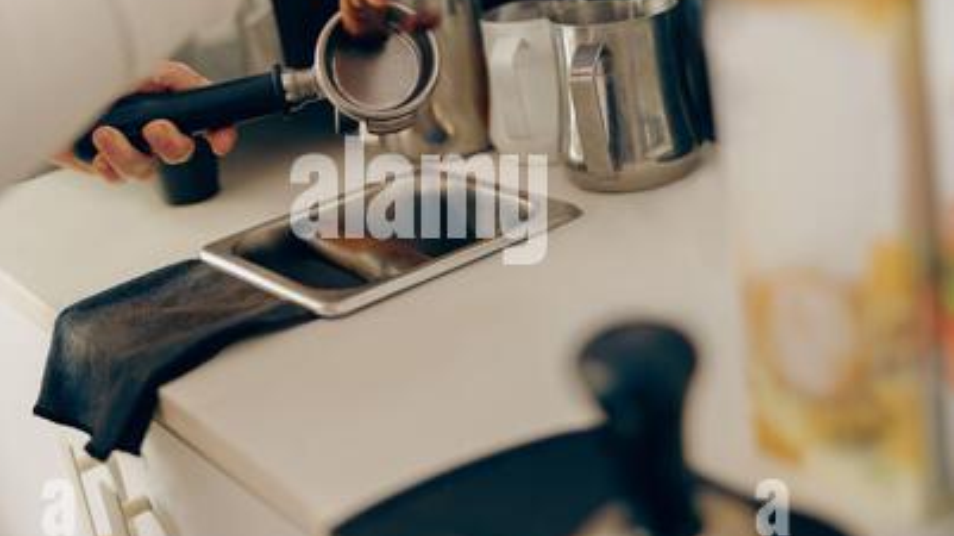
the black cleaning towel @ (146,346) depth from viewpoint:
103.8 cm
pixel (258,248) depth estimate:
116.8 cm
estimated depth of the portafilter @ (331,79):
110.0 cm
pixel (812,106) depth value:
76.7 cm
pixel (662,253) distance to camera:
103.4 cm
